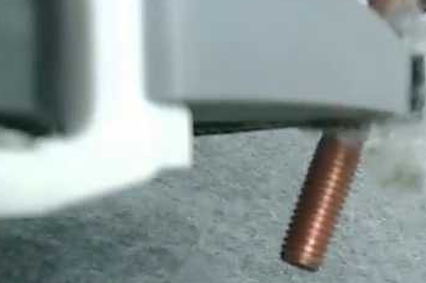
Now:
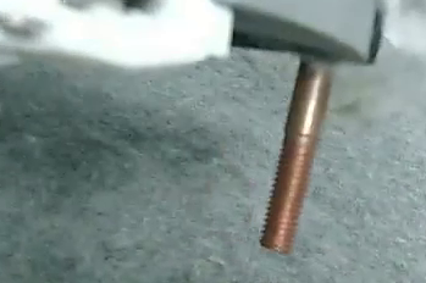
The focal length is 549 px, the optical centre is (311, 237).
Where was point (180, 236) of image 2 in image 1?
out of view
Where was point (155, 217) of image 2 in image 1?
out of view
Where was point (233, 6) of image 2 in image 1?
moved
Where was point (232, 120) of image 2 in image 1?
[155, 200]
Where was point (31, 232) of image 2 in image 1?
out of view
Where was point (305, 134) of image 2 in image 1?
moved
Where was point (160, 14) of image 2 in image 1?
moved
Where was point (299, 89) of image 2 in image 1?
moved
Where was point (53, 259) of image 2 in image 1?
out of view
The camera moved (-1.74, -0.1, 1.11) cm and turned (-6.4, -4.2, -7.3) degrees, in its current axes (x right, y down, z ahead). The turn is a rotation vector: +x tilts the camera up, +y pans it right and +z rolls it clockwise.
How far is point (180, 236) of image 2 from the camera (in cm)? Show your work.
In image 1: out of view, so can't triangulate
Depth ≈ 24.8 cm
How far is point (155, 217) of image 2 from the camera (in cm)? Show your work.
In image 1: out of view, so can't triangulate
Depth ≈ 24.9 cm
